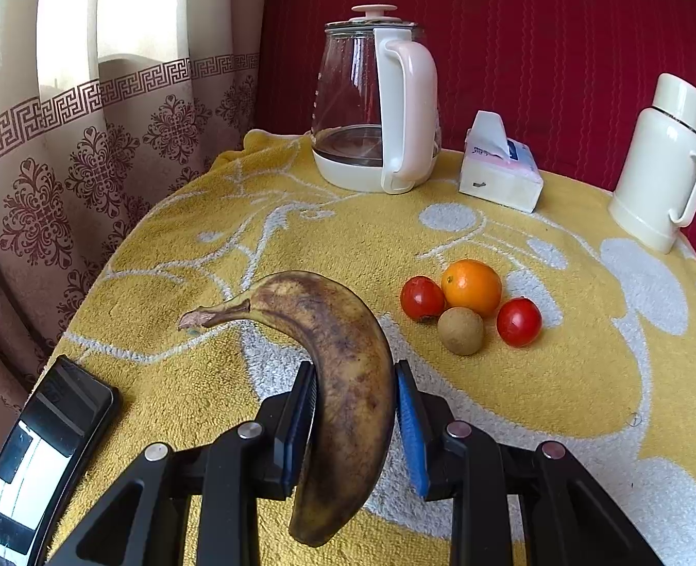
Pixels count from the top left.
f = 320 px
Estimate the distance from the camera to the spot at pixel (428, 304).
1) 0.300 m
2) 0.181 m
2
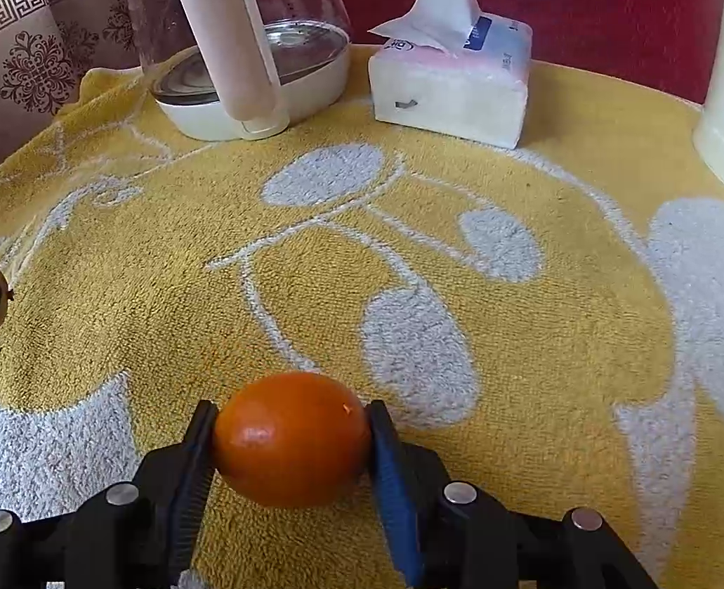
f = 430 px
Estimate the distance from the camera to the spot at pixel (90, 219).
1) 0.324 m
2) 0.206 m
2
